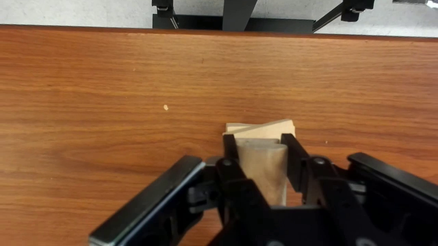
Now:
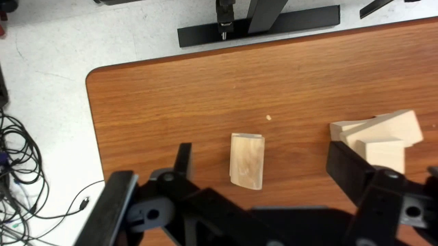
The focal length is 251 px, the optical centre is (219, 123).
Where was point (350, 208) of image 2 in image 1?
hidden
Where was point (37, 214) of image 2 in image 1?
out of view
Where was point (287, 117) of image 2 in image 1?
[184, 109]
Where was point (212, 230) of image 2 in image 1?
on the gripper
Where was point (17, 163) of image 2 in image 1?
out of view
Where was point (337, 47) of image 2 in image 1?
[242, 47]
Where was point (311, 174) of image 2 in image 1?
hidden
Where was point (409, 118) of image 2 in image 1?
[286, 128]
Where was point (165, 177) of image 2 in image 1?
on the gripper
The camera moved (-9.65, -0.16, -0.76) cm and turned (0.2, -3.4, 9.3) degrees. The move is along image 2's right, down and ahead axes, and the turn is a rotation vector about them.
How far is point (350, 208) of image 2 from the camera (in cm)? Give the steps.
Same point in image 1: hidden, so can't triangulate
Estimated depth ≈ 28.8 cm
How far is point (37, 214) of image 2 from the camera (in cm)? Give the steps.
Same point in image 1: out of view, so can't triangulate
Estimated depth ≈ 116.1 cm
